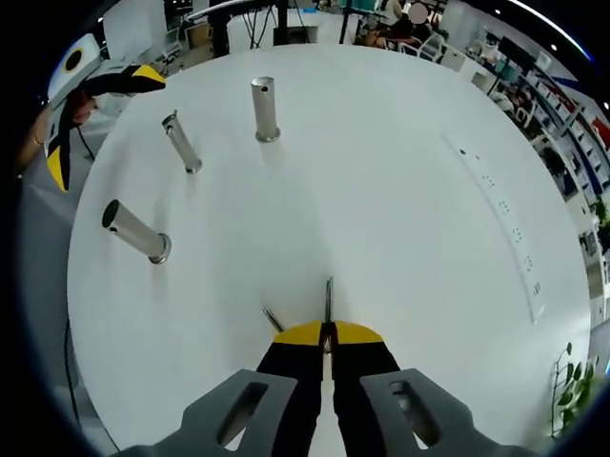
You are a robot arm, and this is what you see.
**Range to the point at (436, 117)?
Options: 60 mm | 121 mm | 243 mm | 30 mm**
243 mm

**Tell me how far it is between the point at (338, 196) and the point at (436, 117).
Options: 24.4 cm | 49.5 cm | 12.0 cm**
24.4 cm

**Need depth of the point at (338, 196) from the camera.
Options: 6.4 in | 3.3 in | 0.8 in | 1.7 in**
6.4 in

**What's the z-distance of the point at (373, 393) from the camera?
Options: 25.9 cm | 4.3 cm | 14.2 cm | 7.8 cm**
4.3 cm

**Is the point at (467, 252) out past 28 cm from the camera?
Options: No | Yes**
No

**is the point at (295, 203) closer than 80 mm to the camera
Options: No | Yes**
No

